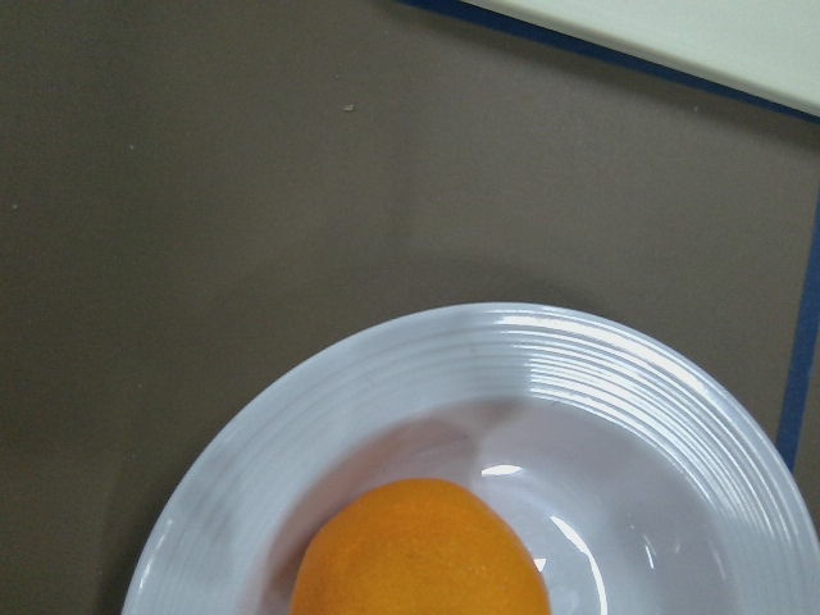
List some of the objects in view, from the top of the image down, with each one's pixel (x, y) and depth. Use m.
1. white plate: [770, 50], 0.226 m
2. white plate: [636, 483], 0.197 m

